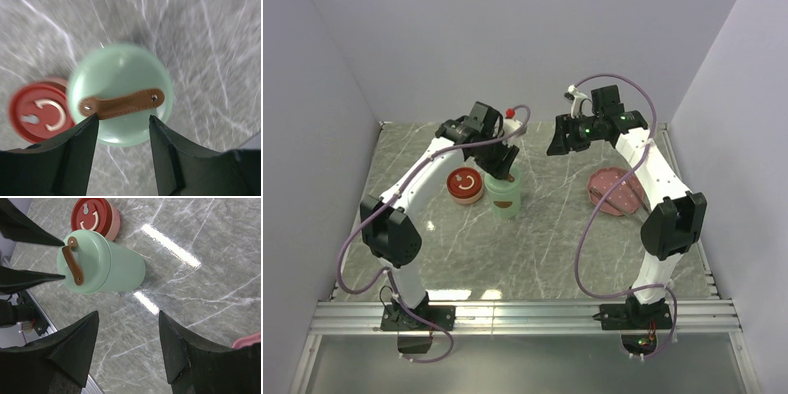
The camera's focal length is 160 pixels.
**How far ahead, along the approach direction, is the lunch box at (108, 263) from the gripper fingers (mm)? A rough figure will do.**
117

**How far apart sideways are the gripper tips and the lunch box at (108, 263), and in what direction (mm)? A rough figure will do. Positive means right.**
-34

